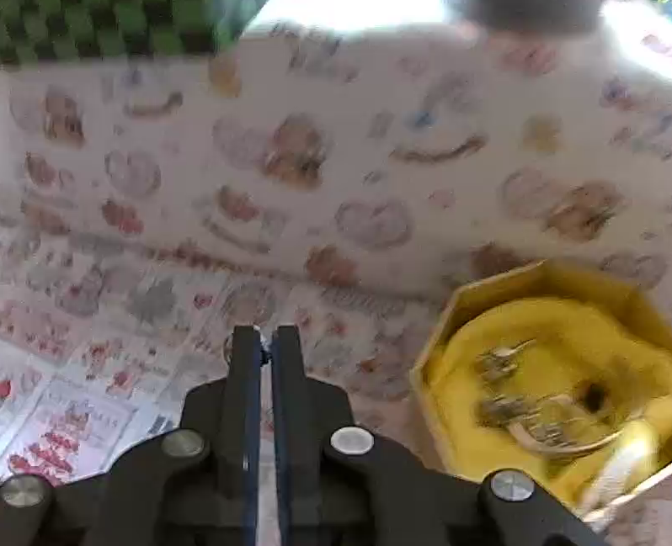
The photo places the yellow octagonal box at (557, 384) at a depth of 21.1 centimeters.
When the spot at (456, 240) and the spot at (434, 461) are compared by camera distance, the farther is the spot at (456, 240).
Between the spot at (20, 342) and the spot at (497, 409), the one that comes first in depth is the spot at (497, 409).
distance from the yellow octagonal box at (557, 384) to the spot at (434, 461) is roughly 6.7 centimeters
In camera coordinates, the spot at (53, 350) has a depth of 25.0 centimeters.
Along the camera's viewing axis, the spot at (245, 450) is 8.5 centimeters out.
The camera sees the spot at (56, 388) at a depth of 23.4 centimeters.
